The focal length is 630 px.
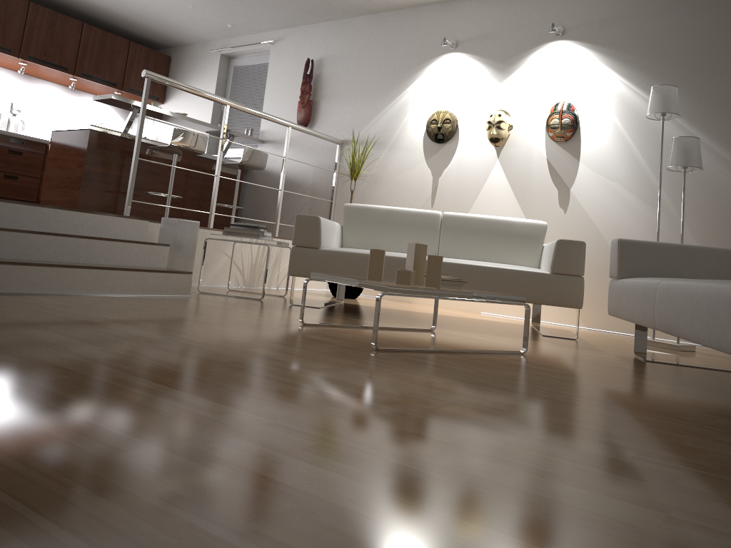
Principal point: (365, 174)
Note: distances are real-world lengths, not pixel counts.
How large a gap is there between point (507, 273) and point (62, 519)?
3.18m

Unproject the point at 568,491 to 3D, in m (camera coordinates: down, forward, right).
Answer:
(0.52, 1.02, 0.33)

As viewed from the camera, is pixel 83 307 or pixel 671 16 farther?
pixel 671 16

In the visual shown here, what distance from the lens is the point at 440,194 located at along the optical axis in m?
5.55

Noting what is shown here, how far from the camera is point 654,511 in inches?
38.2

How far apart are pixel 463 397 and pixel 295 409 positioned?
21.0 inches

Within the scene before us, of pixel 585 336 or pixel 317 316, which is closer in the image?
pixel 317 316

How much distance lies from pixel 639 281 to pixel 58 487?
2.43 m

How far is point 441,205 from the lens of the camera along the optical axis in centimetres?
552

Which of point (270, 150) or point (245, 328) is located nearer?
point (245, 328)

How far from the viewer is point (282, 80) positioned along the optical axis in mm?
6924

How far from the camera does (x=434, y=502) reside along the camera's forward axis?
91 cm

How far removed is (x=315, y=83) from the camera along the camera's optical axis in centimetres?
663

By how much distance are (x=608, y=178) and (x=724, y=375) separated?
2186mm

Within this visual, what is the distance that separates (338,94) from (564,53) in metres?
2.31

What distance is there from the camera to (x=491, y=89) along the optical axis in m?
5.44

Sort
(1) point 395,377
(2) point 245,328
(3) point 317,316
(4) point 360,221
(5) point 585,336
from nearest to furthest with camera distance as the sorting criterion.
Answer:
(1) point 395,377, (2) point 245,328, (3) point 317,316, (5) point 585,336, (4) point 360,221

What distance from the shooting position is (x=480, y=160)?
212 inches

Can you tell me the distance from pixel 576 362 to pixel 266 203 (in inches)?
179

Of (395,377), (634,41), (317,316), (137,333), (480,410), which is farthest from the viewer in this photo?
(634,41)

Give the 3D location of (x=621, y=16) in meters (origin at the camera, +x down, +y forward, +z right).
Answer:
(-1.24, 4.90, 2.01)

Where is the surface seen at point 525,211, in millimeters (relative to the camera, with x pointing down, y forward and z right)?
(305, 5073, 1301)

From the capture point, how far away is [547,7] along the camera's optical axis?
5.27m
